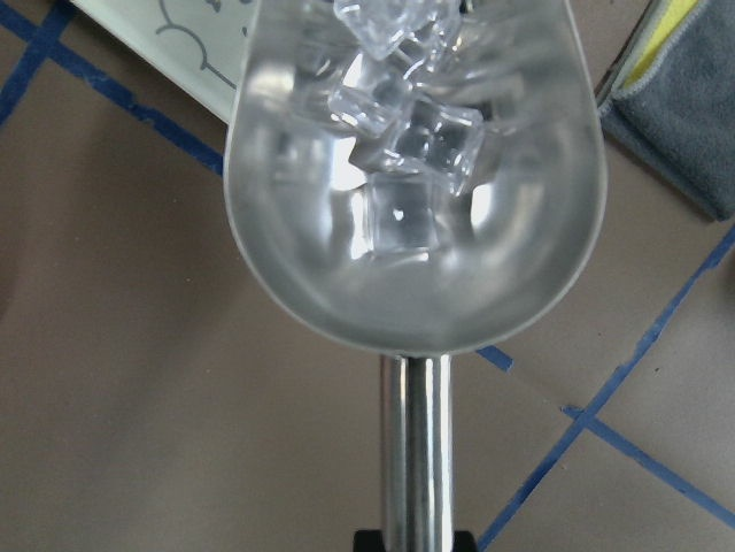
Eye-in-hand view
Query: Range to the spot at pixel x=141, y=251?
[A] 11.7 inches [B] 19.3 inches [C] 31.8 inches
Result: [A] 11.7 inches
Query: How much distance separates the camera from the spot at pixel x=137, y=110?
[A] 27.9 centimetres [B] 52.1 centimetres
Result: [A] 27.9 centimetres
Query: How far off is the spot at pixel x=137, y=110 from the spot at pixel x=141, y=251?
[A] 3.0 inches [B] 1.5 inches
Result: [A] 3.0 inches
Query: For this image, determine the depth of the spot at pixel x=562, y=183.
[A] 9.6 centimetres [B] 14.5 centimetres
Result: [B] 14.5 centimetres
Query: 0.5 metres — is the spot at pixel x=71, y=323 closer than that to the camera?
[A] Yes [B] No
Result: [A] Yes
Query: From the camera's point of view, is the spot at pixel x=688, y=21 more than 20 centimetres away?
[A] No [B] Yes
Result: [B] Yes
